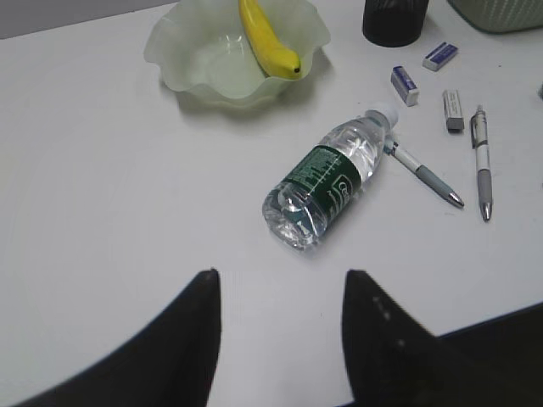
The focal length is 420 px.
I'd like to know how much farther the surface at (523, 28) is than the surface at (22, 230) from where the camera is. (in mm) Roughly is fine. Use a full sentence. The range offset of the surface at (523, 28) beyond the surface at (22, 230) is 123 millimeters.
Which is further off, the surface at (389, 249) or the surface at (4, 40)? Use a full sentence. Out of the surface at (389, 249) and the surface at (4, 40), the one further from the camera is the surface at (4, 40).
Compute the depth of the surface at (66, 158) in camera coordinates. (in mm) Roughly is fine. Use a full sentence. From the lens, the surface at (66, 158) is about 471 millimeters away.
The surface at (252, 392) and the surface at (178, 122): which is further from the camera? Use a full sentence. Of the two, the surface at (252, 392) and the surface at (178, 122), the farther is the surface at (178, 122).
